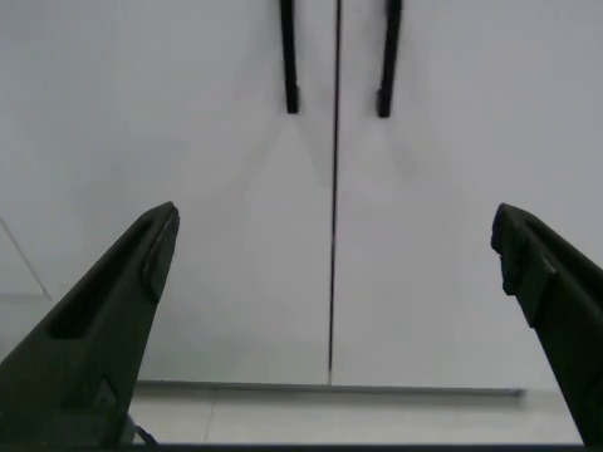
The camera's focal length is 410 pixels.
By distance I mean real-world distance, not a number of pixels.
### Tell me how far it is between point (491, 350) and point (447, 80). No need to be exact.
approx. 16 inches

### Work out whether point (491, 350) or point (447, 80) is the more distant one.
point (491, 350)

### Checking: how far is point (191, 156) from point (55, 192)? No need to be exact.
approx. 7 inches

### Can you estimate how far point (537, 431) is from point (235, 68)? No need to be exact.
approx. 28 inches

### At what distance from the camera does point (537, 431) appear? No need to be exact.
approx. 25 inches

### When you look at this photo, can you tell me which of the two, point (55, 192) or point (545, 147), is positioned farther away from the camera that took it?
point (55, 192)

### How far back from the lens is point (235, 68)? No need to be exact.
approx. 13 inches

